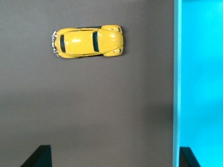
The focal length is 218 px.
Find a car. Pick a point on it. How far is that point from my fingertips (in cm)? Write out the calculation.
Where the fingertips would meet: at (117, 151), depth ≈ 16.4 cm
Car: at (88, 43), depth ≈ 31.9 cm
Ahead = object depth − fingertip depth = 31.9 − 16.4 = 15.5 cm
Right of the fingertips ≈ -5.3 cm
Down from the fingertips ≈ -10.3 cm
Total distance = √(ahead² + right² + down²) = √(15.5² + (-5.3)² + (-10.3)²) = 19.4 cm
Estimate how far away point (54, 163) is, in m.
0.388
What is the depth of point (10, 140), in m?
0.385
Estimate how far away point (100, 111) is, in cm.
36.8
